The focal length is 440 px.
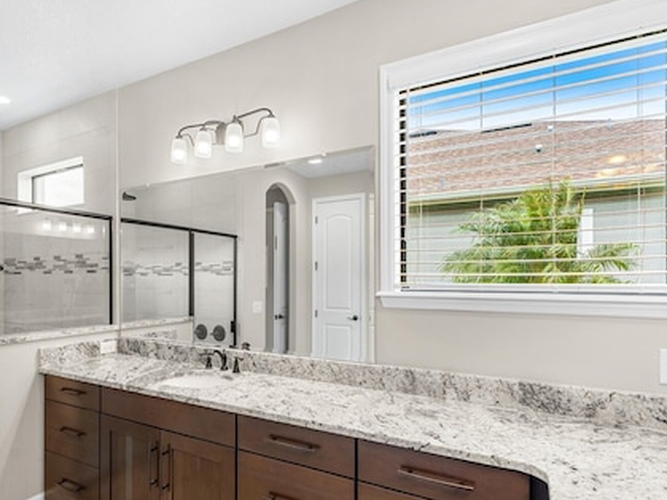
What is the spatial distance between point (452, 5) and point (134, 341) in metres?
2.60

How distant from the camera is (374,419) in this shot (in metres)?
1.59

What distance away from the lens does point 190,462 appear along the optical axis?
5.99 feet

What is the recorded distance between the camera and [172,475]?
187 centimetres

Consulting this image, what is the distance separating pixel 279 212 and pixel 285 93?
63cm

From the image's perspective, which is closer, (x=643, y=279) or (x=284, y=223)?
(x=643, y=279)

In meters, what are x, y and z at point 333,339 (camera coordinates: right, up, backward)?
(-0.01, -0.45, -2.16)

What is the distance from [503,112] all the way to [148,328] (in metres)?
2.37

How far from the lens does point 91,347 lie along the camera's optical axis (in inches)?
104

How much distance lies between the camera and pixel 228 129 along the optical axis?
2.38m

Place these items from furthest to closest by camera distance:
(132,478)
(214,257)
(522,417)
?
(214,257), (132,478), (522,417)

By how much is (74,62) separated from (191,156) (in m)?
0.90

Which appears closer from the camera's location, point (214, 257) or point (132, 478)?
point (132, 478)

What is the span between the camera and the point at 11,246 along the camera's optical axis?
2368 mm

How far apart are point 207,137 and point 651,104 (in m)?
2.00

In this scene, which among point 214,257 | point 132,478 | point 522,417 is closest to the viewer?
point 522,417

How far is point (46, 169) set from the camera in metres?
3.05

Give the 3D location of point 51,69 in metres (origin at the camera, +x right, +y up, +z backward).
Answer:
(-1.76, 1.12, -2.60)

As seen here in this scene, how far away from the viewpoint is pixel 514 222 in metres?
1.91

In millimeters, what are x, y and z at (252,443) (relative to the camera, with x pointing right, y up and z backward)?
(-331, -778, -1679)

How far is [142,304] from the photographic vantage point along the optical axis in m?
2.82

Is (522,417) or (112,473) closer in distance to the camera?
(522,417)

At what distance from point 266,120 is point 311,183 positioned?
0.41 m
